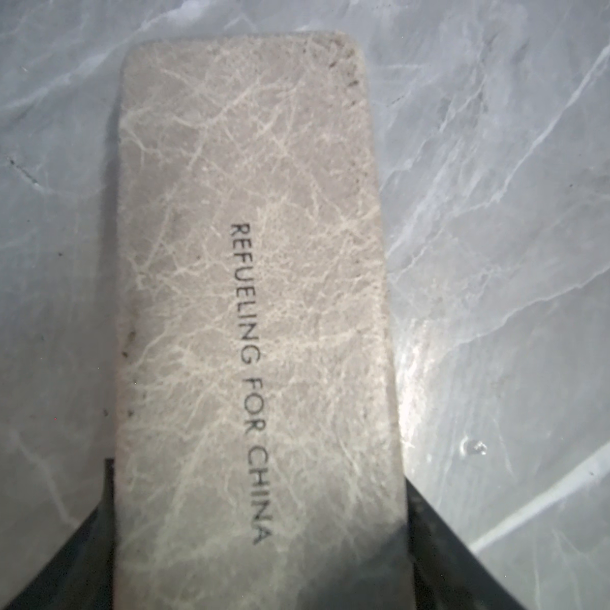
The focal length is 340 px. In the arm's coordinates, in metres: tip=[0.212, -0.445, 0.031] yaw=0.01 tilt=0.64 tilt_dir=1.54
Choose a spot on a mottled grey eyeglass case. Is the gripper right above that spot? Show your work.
Mottled grey eyeglass case: at (262, 484)
Going straight down, the gripper lands at: (267, 493)
Offset right in the picture ≈ -0.002 m
Offset up in the picture ≈ 0.008 m
Picture right, in the arm's axes = (cos(yaw), sin(yaw)) = (cos(0.01), sin(0.01)) = (1.000, 0.010)
Picture up, in the arm's axes = (-sin(yaw), cos(yaw)) = (-0.010, 1.000)
Move = offset right * picture right + offset up * picture up = -0.002 * (1.000, 0.010) + 0.008 * (-0.010, 1.000) = (-0.002, 0.008) m
Goal = tip + move = (0.212, -0.445) + (-0.002, 0.008) = (0.210, -0.437) m
Distance to move = sqrt((-0.002)^2 + 0.008^2) = 0.008 m
Lined up (within 0.02 m)? 0.008 < 0.02, so yes
